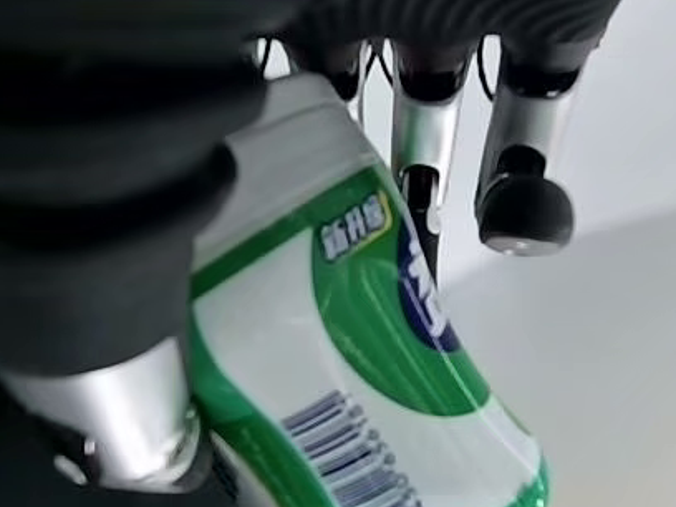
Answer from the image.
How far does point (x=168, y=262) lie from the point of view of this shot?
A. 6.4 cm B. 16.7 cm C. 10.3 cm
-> A
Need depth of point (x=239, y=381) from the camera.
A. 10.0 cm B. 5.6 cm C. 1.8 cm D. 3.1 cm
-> A
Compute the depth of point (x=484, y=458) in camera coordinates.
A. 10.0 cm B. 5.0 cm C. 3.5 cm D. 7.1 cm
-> A
